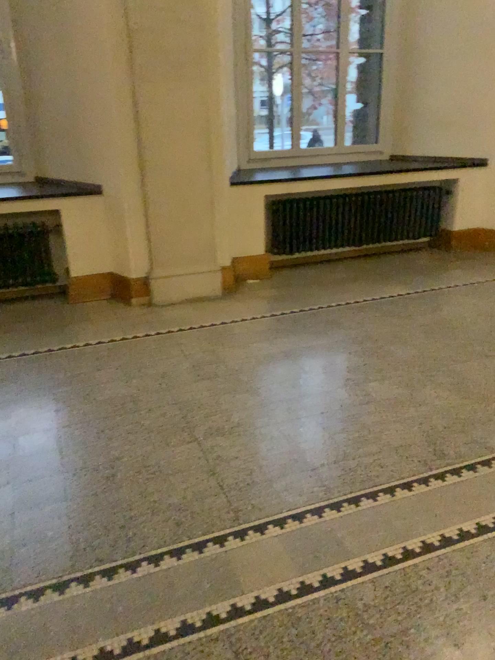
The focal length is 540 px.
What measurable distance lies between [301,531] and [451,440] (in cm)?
94

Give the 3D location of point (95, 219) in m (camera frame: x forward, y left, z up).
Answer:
(4.44, 1.23, 0.84)

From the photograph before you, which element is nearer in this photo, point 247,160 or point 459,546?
point 459,546

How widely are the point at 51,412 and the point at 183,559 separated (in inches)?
51.1

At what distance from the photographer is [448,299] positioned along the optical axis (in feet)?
14.4

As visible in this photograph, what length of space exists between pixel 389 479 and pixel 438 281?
119 inches

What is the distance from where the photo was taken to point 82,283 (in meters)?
4.59

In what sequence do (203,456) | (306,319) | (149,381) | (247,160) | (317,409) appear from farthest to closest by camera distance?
(247,160) → (306,319) → (149,381) → (317,409) → (203,456)

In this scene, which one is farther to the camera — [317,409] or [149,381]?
[149,381]

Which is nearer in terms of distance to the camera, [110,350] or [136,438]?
[136,438]

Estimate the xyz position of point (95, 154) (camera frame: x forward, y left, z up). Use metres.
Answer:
(4.30, 1.19, 1.33)

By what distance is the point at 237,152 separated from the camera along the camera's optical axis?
481 cm

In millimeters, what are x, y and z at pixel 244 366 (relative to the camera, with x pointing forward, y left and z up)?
(3322, 9, -264)

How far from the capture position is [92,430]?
267cm

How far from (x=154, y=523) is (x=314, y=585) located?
2.11 ft

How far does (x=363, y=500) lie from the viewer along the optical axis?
2154 mm

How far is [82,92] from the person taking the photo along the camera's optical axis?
13.8 ft

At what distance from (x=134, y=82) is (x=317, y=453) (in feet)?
9.78

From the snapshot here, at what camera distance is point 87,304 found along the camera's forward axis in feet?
14.9

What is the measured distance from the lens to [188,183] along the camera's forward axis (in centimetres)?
427

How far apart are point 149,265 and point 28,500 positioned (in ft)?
8.19

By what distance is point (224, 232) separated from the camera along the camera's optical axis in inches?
187

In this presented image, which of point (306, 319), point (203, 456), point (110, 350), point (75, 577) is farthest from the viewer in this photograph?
point (306, 319)
